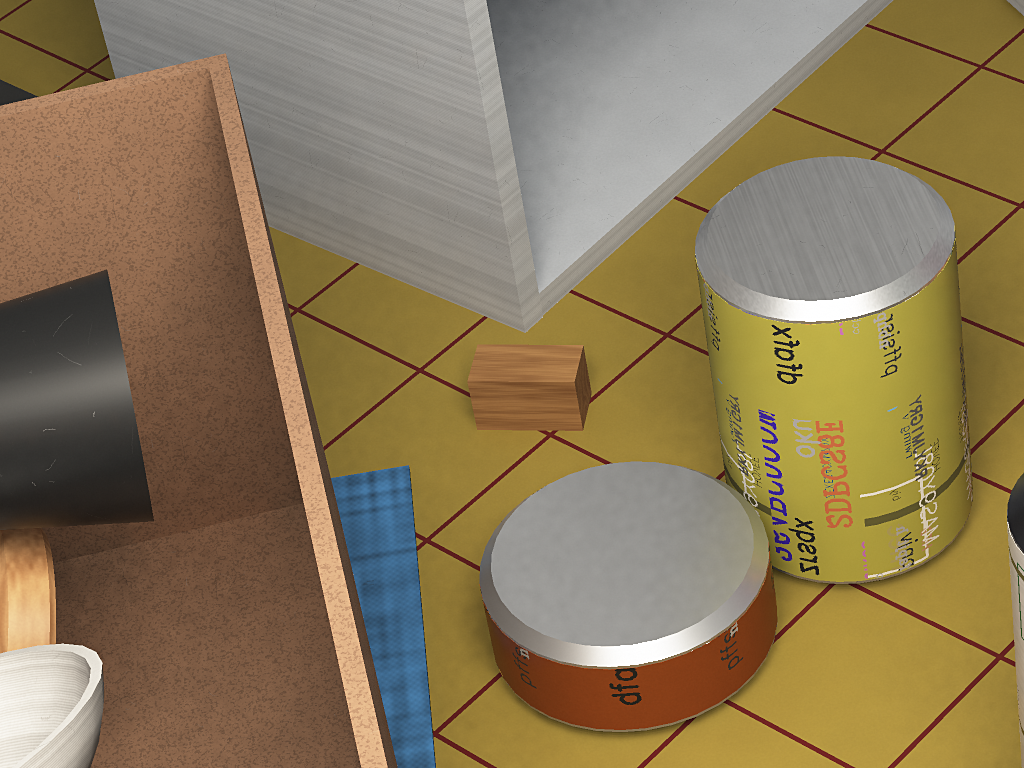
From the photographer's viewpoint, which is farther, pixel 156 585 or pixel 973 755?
pixel 156 585

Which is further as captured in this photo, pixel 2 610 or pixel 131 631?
pixel 131 631

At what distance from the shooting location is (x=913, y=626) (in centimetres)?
92.7

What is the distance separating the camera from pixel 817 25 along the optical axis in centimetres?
114.9

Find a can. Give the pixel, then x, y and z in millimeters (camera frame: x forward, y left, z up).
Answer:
(629,596), at (903, -34, -61)

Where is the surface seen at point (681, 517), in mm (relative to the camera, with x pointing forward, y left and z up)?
(925, -50, -39)

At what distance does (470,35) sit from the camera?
978 mm

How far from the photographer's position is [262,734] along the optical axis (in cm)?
92.4

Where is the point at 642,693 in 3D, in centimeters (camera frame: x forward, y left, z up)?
(89.6, -3.7, -8.8)

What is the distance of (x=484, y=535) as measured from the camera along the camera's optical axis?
0.983 m

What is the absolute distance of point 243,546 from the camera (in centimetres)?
98.7

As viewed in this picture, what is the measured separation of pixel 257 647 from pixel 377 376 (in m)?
0.131

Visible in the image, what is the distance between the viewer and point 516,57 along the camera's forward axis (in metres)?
1.161

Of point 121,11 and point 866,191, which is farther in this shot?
point 121,11

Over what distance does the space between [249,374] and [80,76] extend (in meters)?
0.287

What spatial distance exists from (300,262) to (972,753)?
1.084 ft

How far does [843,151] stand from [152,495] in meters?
0.283

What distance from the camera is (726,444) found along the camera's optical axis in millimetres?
935
